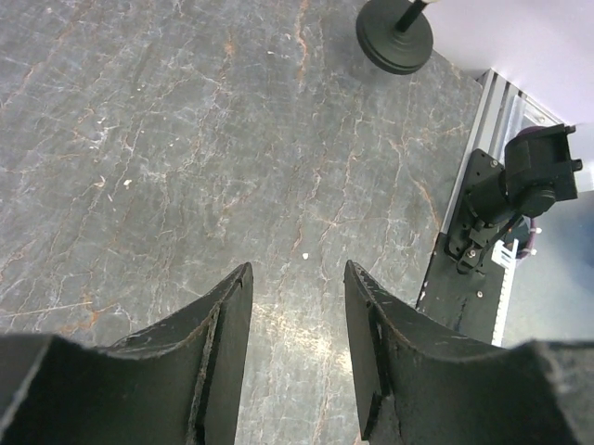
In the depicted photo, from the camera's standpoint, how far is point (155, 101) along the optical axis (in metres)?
0.412

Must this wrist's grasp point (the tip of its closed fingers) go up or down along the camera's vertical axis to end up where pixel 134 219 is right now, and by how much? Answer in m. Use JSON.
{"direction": "up", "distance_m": 0.023}

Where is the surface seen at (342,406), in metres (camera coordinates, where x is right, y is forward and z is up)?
(0.041, 0.371, -0.187)

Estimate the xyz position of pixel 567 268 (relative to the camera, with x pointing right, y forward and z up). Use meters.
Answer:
(0.411, 0.558, -0.069)

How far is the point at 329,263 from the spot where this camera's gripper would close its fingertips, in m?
0.275

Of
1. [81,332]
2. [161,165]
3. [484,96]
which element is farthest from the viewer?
[484,96]

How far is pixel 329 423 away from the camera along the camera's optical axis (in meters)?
0.361

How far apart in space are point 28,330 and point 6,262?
0.063 meters

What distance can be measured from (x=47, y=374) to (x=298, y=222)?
0.390 meters

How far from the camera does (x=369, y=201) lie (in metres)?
0.470

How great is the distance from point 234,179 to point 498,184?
336 millimetres

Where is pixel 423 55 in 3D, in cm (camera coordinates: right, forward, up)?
(16.5, 49.2, 23.0)

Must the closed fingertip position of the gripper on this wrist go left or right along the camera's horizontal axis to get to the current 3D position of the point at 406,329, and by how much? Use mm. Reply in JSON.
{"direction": "right", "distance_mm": 25}

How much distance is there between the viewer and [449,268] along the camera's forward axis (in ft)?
1.562

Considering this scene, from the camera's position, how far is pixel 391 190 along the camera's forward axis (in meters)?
0.489

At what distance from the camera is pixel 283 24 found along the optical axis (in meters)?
0.524

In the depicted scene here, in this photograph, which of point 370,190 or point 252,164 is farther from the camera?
point 370,190

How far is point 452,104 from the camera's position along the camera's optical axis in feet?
1.960

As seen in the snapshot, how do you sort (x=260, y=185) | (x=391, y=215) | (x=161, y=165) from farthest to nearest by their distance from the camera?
(x=391, y=215) > (x=260, y=185) > (x=161, y=165)

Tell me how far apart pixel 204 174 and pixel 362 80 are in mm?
290

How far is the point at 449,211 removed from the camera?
1.684 feet

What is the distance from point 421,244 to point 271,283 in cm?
21.3

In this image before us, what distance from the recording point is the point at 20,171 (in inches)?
13.35

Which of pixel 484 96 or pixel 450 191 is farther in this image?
pixel 484 96

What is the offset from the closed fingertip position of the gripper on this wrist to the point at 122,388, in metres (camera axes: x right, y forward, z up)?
(-0.022, -0.102, -0.003)

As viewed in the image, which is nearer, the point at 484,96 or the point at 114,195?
the point at 114,195

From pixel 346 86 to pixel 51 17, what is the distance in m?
0.367
